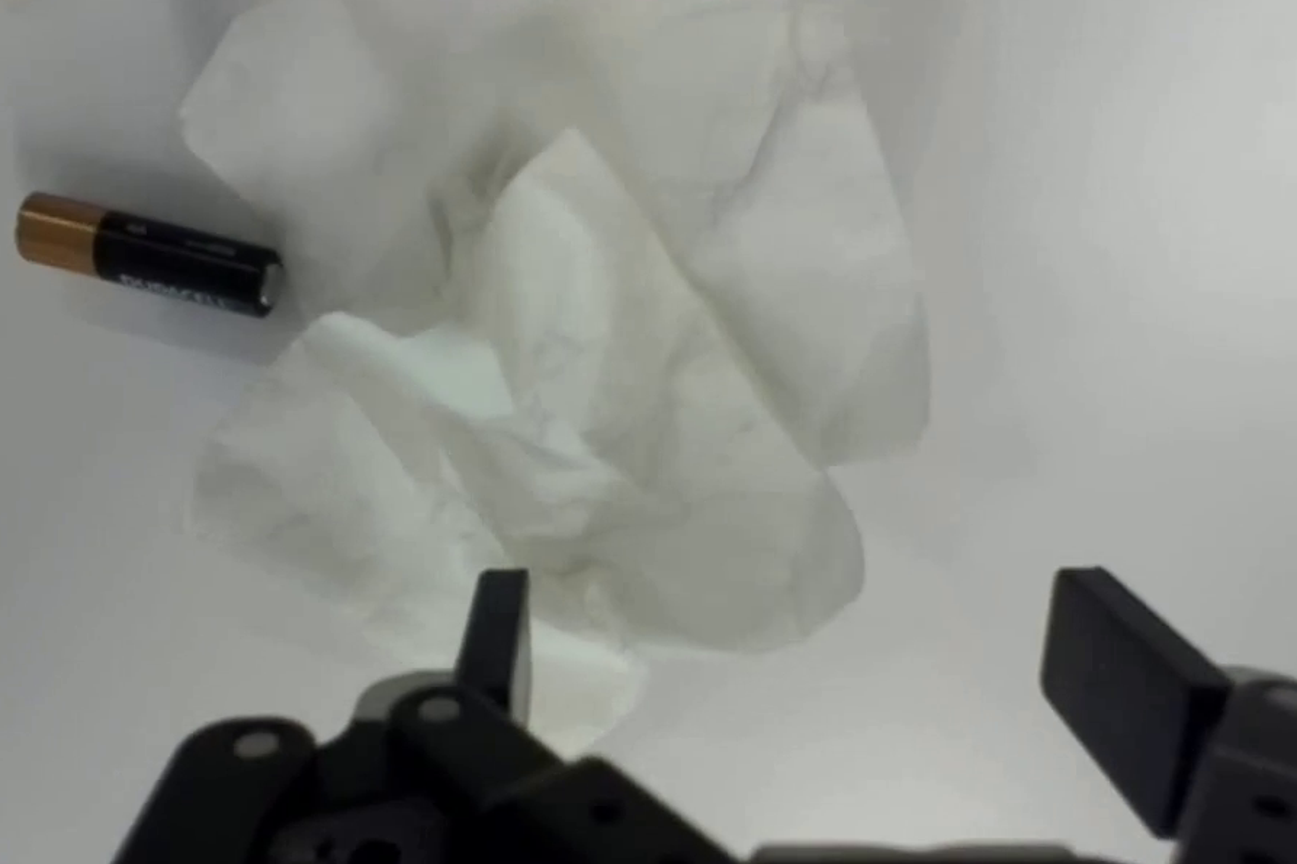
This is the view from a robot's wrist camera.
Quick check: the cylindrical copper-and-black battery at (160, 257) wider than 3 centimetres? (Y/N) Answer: N
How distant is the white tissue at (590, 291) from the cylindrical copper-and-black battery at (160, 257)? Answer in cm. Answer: Roughly 8.3 centimetres.
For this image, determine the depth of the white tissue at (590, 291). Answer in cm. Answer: 18.2 centimetres, roughly.
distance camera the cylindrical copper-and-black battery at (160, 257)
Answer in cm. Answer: It's roughly 20.0 centimetres from the lens.
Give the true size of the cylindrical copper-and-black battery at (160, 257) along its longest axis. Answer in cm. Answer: 4.9 centimetres or so.
